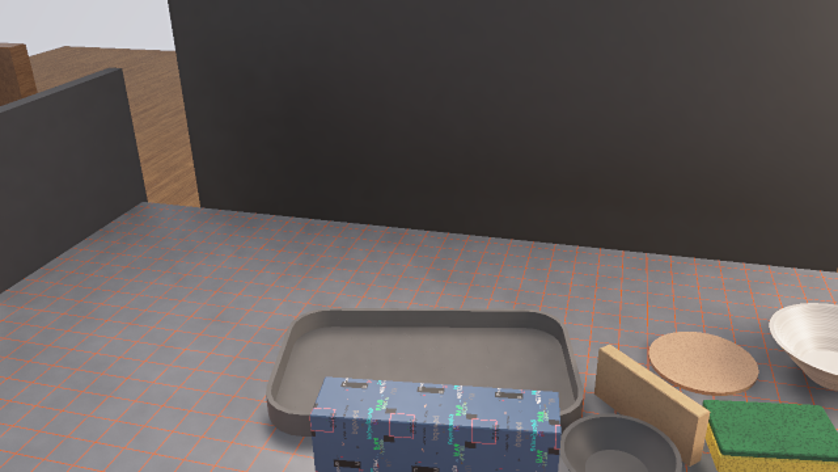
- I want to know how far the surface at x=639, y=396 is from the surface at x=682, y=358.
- 4.6 in.
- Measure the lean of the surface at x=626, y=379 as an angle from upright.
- 0 degrees.
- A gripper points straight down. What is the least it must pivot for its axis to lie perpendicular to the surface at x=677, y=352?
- 0 degrees.
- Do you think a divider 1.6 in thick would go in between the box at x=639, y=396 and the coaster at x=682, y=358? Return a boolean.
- True
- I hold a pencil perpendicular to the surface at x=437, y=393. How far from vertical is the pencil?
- 0 degrees.
